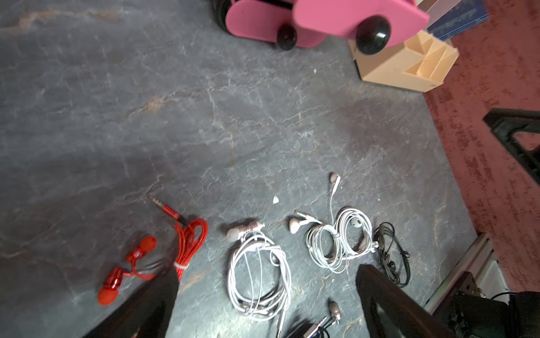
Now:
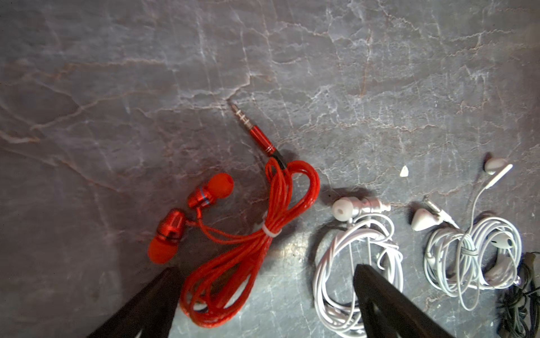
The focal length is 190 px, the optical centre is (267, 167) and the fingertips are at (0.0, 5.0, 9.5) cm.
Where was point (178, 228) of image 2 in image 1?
[117, 278]
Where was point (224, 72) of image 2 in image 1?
[141, 180]
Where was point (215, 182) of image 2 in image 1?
[144, 243]
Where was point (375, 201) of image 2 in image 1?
[255, 224]
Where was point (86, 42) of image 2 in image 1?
[55, 188]
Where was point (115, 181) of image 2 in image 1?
[78, 262]
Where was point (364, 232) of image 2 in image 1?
[251, 244]
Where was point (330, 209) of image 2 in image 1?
[226, 237]
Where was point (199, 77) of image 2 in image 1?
[127, 187]
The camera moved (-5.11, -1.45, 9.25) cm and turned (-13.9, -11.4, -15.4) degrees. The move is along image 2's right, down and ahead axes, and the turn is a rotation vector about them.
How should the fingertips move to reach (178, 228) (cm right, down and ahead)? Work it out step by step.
Same point in image 1: (117, 278)
Lens distortion: small, but non-square pixels can throw off triangulation
Depth ≈ 9.0 cm
Right of the camera ≈ -4.2 cm
Down from the camera ≈ 2.7 cm
Offset = (right, down, depth) - fingertips = (-4.2, 2.7, 9.0) - (0.0, 5.0, 9.5) = (-4.2, -2.3, -0.5) cm
Would the fingertips close on that exact spot? no
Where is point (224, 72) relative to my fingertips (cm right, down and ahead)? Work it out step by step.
Same point in image 1: (141, 180)
Lens distortion: small, but non-square pixels can throw off triangulation
Depth ≈ 9.9 cm
Right of the camera ≈ -2.3 cm
Down from the camera ≈ -4.6 cm
Offset = (right, down, depth) - fingertips = (-2.3, -4.6, 9.9) - (0.0, 5.0, 9.5) = (-2.3, -9.6, 0.4) cm
Would the fingertips close on that exact spot? no
